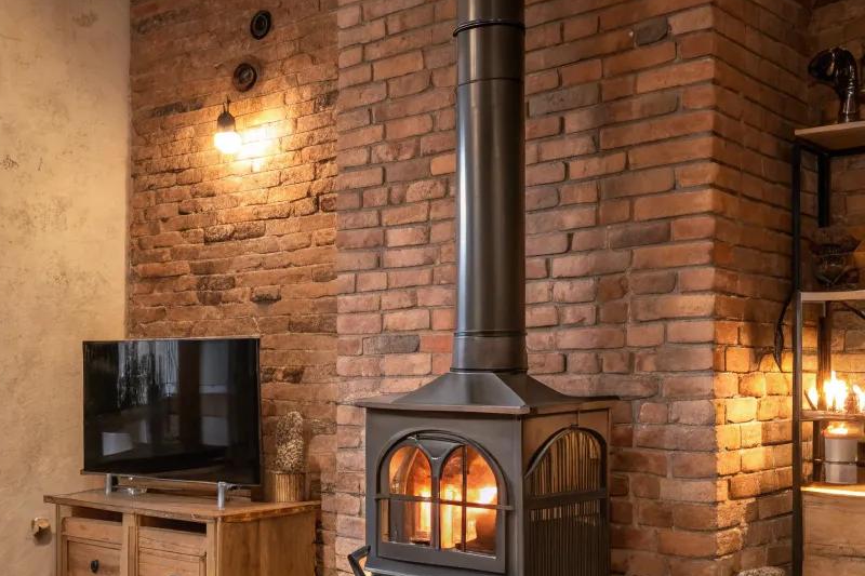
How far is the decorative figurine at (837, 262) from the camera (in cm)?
336.7
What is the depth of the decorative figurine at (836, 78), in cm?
337.5
